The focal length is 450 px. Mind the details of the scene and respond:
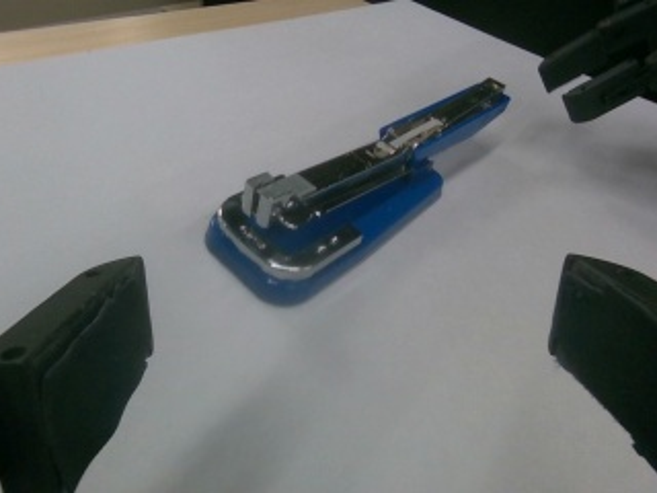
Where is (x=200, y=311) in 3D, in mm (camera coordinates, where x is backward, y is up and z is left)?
(-170, -25, 50)

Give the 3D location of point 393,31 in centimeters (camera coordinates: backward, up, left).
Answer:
(-44.7, 21.4, -6.4)

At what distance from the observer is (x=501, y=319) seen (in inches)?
7.98

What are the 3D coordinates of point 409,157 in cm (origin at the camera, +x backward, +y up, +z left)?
(-23.3, 4.6, -4.1)

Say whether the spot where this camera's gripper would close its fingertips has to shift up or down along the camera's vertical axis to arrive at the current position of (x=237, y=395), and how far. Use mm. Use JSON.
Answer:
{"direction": "down", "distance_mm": 43}

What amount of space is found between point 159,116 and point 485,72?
0.303m

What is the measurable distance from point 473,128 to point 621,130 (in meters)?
0.199

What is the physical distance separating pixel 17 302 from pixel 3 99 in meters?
0.145

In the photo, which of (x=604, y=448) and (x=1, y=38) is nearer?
(x=604, y=448)

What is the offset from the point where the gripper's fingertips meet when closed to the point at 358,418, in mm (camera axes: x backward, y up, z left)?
(-41, -52, -7)

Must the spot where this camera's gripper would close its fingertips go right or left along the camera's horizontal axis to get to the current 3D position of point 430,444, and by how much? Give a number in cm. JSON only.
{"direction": "right", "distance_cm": 3.1}

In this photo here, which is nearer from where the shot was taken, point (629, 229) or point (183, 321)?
point (183, 321)

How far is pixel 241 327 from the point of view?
169 millimetres

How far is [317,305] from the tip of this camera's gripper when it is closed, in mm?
73

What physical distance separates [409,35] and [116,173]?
0.344 meters

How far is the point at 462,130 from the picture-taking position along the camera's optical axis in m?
0.263

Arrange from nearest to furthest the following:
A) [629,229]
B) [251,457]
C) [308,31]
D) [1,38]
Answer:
[251,457] → [629,229] → [1,38] → [308,31]

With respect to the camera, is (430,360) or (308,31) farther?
(308,31)

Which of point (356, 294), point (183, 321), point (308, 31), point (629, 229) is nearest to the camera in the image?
point (183, 321)

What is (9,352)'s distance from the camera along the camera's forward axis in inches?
2.28

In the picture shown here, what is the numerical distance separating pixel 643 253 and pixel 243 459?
9.90 inches

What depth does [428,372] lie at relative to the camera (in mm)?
174

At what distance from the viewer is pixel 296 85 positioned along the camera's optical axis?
0.320m

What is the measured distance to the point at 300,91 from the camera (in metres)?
0.314

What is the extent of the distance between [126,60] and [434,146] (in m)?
0.211

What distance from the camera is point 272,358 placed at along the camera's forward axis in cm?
16.3

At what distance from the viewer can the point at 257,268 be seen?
0.587ft
